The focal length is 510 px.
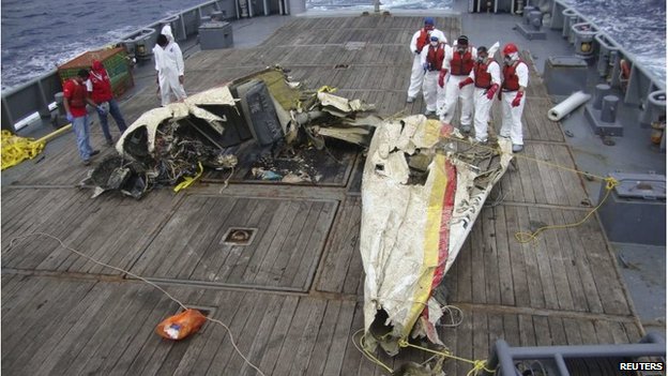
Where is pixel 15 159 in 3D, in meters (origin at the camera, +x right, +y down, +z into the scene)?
(-5.43, -0.49, 8.77)

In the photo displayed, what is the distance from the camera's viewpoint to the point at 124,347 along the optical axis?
15.8ft

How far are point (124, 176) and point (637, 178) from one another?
6.67m

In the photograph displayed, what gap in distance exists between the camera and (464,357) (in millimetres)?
4469

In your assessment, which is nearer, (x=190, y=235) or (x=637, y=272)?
(x=637, y=272)

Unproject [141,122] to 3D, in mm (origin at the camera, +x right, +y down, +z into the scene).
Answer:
(-2770, -941, 7422)

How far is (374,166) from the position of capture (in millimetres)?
6527

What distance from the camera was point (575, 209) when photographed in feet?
21.3

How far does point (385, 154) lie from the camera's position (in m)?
6.71

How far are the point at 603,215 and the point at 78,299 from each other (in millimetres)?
6004

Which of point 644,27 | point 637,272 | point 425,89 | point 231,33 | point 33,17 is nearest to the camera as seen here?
point 637,272

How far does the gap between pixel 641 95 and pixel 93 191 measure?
9425mm

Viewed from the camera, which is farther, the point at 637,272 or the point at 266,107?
the point at 266,107

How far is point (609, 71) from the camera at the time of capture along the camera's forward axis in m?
10.7

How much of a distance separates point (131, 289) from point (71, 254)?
1.22m

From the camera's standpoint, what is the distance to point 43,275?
19.4ft

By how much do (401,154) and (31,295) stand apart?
4.60 m

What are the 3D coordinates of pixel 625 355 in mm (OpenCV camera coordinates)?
(1657, 949, 2926)

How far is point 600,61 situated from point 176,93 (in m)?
8.88

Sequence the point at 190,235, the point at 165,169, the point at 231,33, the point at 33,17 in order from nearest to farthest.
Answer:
1. the point at 190,235
2. the point at 165,169
3. the point at 231,33
4. the point at 33,17

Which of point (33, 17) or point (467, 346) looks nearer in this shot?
point (467, 346)

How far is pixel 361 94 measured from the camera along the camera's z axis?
10.7 metres

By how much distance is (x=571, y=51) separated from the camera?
13.0 m
